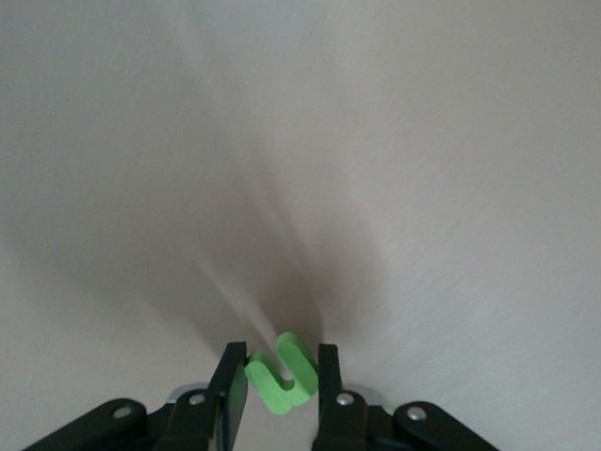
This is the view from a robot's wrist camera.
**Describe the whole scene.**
Two black gripper fingers with silver screws reach in from the bottom of the view and pinch a green, curvy piece between their tips. Behind them is a plain greyish-white surface with soft, blurry shadows spreading up from the gripper. Nothing else is lying on the surface.

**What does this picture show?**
A black two-fingered gripper holds a small green curvy piece in front of a plain, pale surface.

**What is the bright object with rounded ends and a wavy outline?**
It is a green curvy piece that looks like a toy letter, possibly an N, S or Z.

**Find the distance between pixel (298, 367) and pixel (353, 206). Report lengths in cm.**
6.3 cm.

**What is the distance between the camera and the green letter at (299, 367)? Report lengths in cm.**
15.1 cm.

